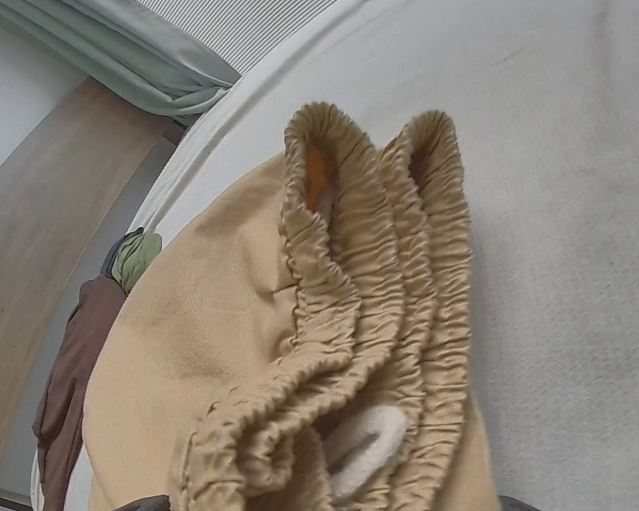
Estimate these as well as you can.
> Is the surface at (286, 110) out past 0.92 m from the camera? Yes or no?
no
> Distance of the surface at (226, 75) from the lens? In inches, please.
approximately 48.2 in
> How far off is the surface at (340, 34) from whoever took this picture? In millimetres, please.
approximately 473 mm
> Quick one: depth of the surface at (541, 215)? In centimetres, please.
approximately 10.0 cm
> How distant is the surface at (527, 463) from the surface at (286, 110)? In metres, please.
approximately 0.409 m
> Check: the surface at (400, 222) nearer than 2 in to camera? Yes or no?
no
